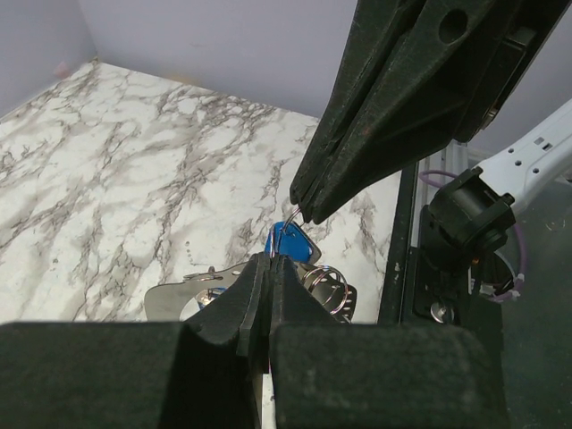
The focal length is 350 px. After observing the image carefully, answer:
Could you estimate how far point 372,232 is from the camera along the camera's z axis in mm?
532

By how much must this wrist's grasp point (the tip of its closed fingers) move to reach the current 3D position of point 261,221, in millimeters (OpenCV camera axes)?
(-35, -15, 377)

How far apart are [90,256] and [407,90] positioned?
18.39 inches

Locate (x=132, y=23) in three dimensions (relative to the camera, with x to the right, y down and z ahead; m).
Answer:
(-0.324, -0.405, 0.719)

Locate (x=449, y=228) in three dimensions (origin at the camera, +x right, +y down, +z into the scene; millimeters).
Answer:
(188, 11, 411)

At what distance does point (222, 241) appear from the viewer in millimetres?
496

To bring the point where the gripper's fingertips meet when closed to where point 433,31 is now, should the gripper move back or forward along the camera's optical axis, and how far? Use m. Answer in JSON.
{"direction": "back", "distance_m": 0.040}

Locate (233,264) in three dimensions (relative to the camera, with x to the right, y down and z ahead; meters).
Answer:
(-0.075, 0.061, 0.474)

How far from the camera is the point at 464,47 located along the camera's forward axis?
0.128 m

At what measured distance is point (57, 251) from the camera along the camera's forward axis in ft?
1.512

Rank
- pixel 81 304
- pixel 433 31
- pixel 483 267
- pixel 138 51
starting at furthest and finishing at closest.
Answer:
pixel 138 51
pixel 483 267
pixel 81 304
pixel 433 31

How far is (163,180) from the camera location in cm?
56.0

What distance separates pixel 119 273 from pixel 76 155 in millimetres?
260

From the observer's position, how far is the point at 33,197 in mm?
516

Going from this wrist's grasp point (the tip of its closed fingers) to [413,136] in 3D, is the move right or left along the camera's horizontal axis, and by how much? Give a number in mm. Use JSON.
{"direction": "right", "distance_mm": 63}

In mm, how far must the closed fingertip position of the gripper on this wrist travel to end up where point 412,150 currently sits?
80

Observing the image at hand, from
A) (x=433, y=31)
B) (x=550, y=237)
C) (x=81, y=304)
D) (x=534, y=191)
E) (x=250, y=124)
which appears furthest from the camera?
(x=250, y=124)

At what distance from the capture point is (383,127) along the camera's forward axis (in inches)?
5.16

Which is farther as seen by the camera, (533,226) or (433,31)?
(533,226)

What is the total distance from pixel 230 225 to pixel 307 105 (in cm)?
35.3

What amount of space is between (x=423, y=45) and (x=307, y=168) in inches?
2.25

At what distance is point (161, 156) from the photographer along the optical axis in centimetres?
59.6

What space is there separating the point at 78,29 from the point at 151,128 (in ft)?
1.040

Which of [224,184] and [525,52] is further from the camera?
[224,184]

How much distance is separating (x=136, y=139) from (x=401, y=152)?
1.884 ft

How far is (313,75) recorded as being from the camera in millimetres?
686

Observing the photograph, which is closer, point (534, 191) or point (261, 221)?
point (534, 191)
